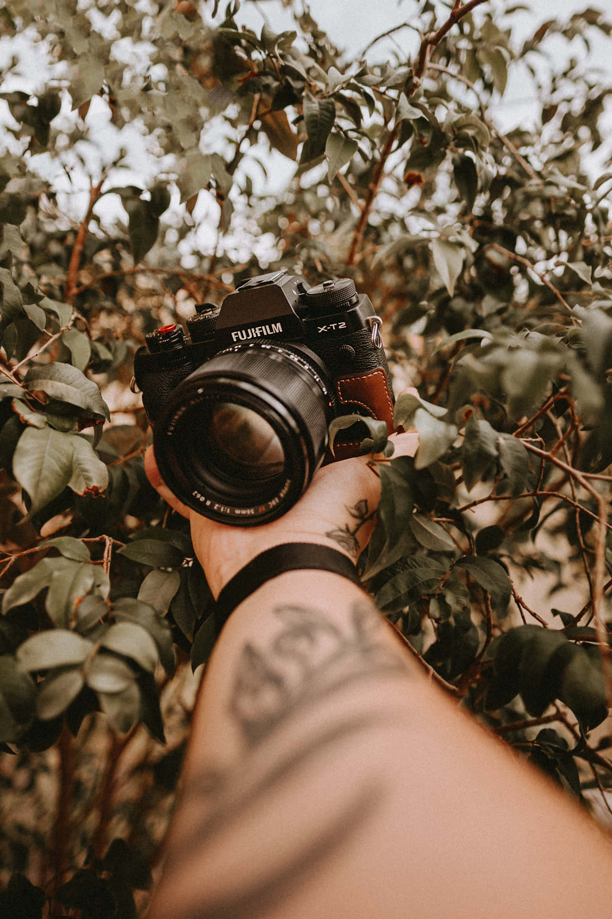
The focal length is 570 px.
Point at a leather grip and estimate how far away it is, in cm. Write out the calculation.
Location: (362, 399)
Opposite edges: (340, 459), (377, 367)
Size in the image = sqrt((377 - 340)**2 + (459 - 367)**2) = 99 px
Actual size ~ 4.9 cm
Depth = focal length * actual size / size in the image = 570 * 4.9 / 99 = 28.2 cm
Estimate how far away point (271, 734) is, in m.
0.17
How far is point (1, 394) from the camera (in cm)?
21.5
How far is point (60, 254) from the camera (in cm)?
37.7
